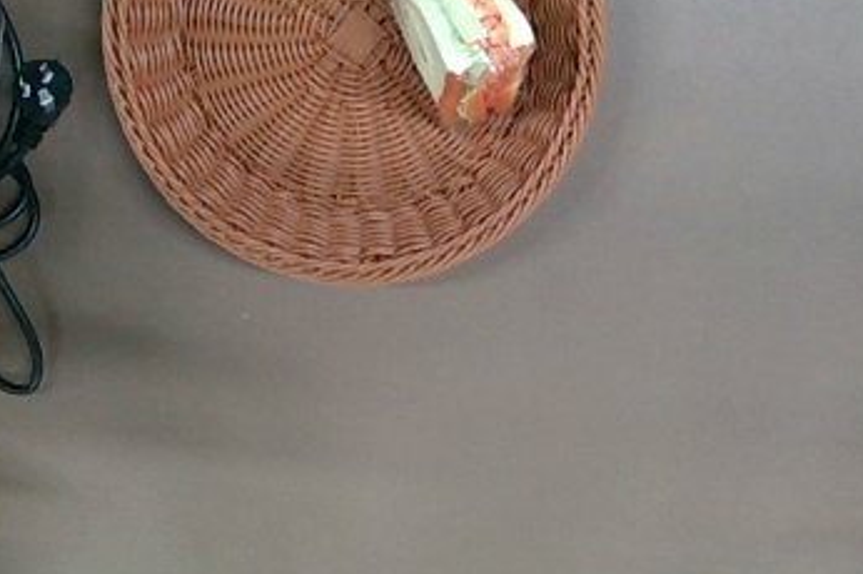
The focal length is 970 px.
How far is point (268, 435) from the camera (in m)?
0.680
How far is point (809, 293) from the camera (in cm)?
65.4
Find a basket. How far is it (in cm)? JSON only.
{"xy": [243, 96], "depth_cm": 61.0}
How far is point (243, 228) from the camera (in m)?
0.597
